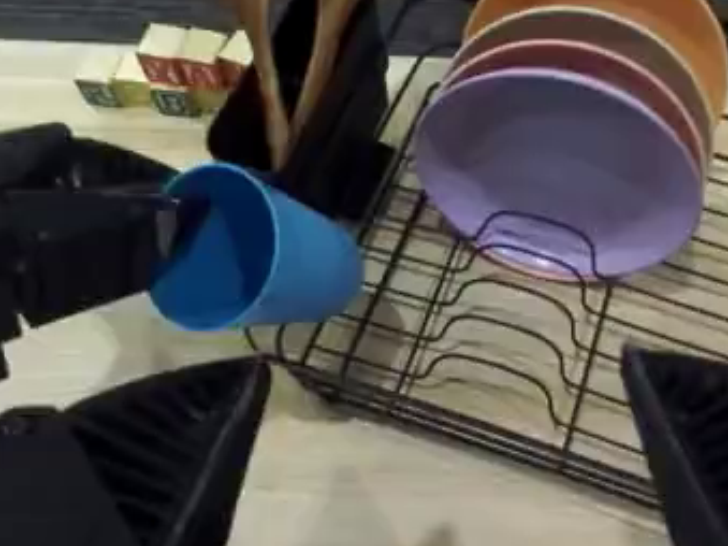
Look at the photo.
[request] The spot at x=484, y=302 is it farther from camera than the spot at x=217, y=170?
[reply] yes
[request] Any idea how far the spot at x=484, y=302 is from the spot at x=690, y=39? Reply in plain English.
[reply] Measured in 3D, the distance from the spot at x=484, y=302 to the spot at x=690, y=39 is 0.210 m.
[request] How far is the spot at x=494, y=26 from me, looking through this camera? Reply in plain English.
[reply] The spot at x=494, y=26 has a depth from the camera of 0.455 m.
